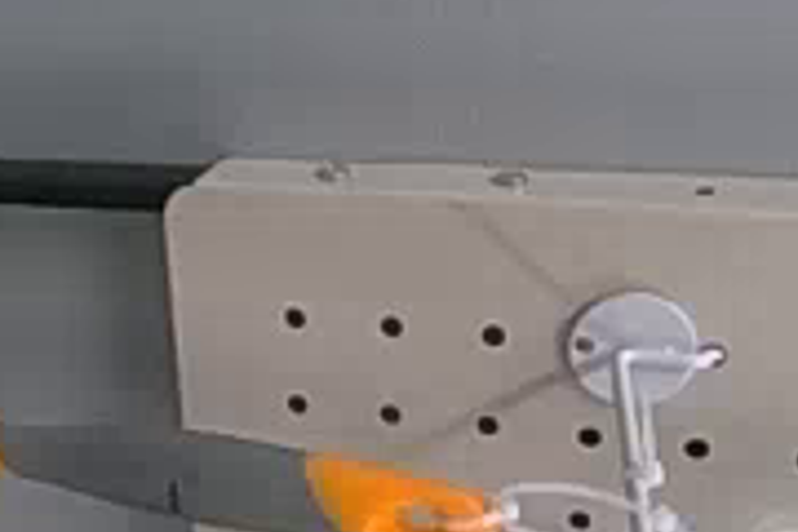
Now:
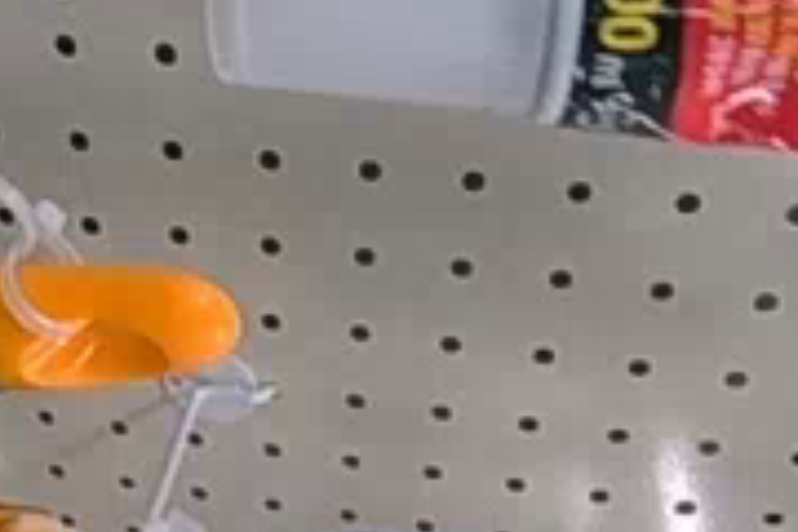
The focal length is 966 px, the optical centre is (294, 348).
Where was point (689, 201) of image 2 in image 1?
out of view
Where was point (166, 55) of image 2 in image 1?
[575, 519]
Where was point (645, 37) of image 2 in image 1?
out of view
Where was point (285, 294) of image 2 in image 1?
out of view
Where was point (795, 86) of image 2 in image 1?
out of view
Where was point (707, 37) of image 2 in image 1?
out of view
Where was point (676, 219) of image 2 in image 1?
out of view
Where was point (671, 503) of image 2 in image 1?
out of view
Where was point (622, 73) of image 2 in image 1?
out of view
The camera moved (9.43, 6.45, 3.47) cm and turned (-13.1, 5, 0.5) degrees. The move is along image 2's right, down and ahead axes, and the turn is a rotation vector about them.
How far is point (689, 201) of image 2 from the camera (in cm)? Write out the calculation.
Same point in image 1: out of view, so can't triangulate
Depth by eye ≈ 26.1 cm
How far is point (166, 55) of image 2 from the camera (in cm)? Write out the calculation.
Same point in image 1: (575, 519)
Lens distortion: small
With the camera's turn undone = (575, 519) rotated by (13.1, -5, -0.5) degrees = (483, 293)
Disparity in x = 483 − 166 = 317 px
Pixels from centre = 483 − 294 = 189 px
Depth = (focal length × move right − pixels from centre × move ahead) ÷ disparity = (966 × 9.43 − 189 × 3.47) ÷ 317 = (9109.38 − 655.83) ÷ 317 = 8453.55 ÷ 317 = 26.7 cm
